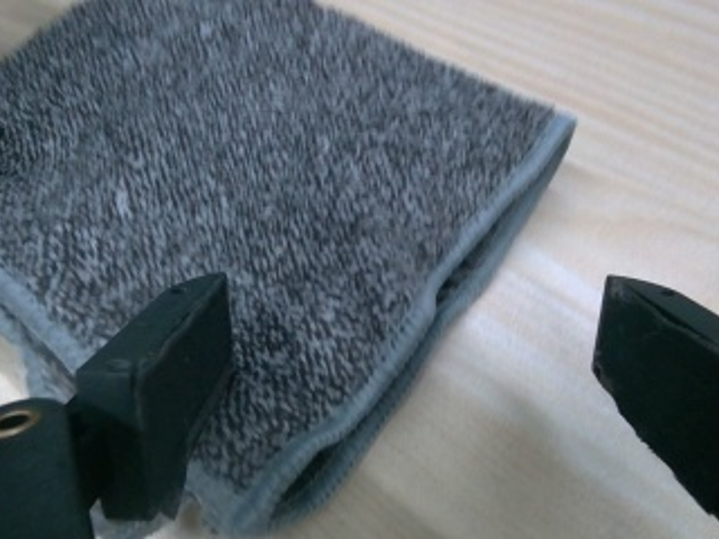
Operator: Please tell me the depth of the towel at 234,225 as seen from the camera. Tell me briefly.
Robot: Approximately 112 mm.
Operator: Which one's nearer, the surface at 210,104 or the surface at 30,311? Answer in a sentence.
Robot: The surface at 30,311 is in front.
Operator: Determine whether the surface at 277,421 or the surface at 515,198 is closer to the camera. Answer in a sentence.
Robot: I'd say the surface at 277,421.
